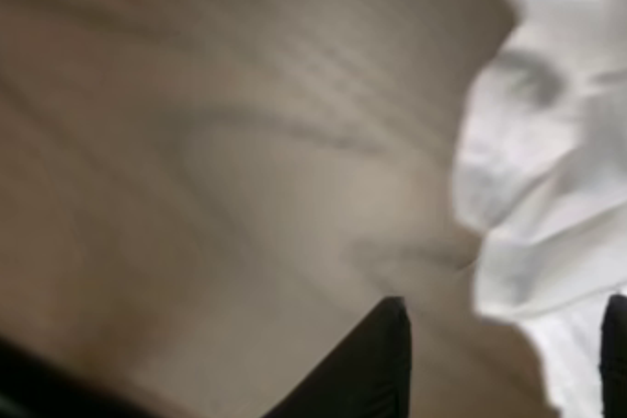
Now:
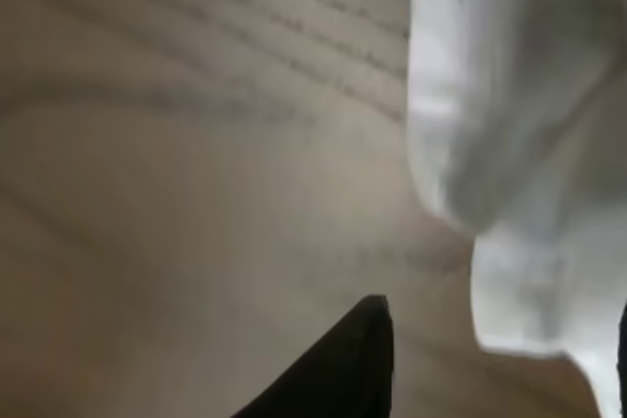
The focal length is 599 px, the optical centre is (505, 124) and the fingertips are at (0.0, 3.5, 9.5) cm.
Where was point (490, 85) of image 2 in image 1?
[505, 149]
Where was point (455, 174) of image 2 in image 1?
[479, 198]
